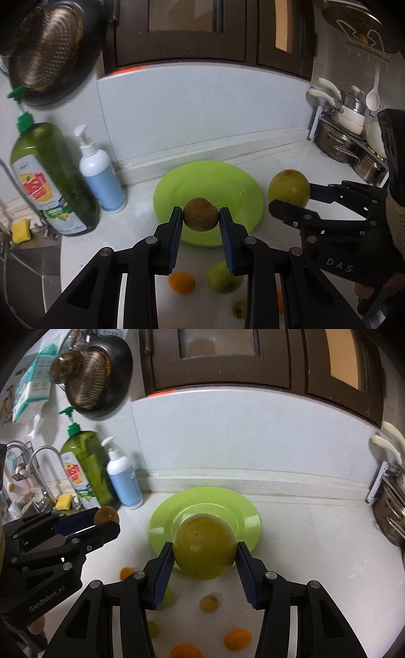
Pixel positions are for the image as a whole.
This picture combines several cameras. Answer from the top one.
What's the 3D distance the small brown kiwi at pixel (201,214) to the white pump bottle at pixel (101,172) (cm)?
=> 19.8 cm.
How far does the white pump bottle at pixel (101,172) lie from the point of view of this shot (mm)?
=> 218 mm.
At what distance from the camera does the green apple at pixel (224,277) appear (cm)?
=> 16.3 cm.
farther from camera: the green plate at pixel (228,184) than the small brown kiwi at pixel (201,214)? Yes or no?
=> Yes.
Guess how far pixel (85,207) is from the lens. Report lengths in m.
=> 0.224 m.
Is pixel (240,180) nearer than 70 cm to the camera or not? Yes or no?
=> Yes.
